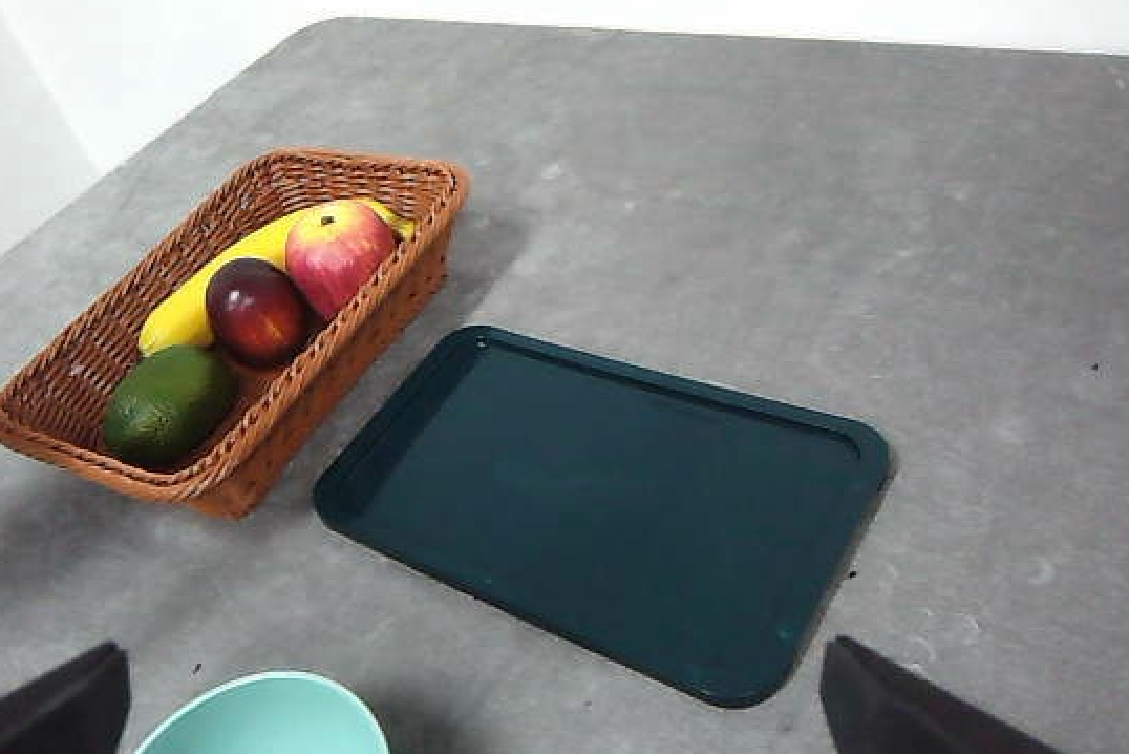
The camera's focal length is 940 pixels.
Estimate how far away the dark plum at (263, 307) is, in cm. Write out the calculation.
Actual span ≈ 5.8 cm
Endpoints: (216, 339), (293, 288)
Span in the image = √((293 - 216)² + (339 - 288)²) = 92 px
Distance from the camera = focal length · actual span / span in the image = 940 · 5.8 / 92 = 59.3 cm
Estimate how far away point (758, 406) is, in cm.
48.8
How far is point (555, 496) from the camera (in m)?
0.485
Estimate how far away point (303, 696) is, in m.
0.387
